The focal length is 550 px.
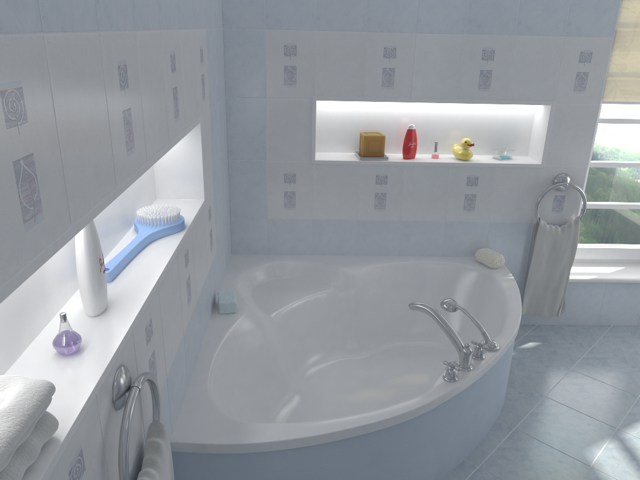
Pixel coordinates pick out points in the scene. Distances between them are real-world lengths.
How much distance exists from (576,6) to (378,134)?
1.16 meters

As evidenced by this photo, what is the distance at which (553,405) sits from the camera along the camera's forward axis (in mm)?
2684

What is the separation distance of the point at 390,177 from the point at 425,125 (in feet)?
1.26

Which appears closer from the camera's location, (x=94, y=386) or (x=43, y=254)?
(x=43, y=254)

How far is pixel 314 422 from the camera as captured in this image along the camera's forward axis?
186cm

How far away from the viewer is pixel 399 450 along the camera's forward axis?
199cm

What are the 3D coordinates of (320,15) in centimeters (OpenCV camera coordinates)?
(0, -111, 275)

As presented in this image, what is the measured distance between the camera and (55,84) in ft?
3.03

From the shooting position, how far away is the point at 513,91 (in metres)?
2.91

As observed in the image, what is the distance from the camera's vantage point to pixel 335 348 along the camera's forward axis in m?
2.99

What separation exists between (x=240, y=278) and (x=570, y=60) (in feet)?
6.72

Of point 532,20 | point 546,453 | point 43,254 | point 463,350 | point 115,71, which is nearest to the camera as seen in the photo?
point 43,254

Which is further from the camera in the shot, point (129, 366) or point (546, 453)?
point (546, 453)

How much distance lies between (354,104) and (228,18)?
81 cm

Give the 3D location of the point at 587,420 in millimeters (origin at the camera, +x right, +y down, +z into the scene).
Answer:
(1247, 843, 2581)

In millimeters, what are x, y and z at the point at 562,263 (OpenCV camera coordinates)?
(1391, 135, 3184)

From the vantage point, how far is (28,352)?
1.21m

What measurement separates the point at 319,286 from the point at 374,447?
1218 mm

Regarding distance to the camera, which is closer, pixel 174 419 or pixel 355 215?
pixel 174 419

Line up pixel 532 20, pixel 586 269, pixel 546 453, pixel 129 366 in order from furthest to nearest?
pixel 586 269
pixel 532 20
pixel 546 453
pixel 129 366

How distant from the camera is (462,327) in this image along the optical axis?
309 cm

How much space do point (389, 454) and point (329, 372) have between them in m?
0.92

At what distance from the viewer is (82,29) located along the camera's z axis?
1030 millimetres
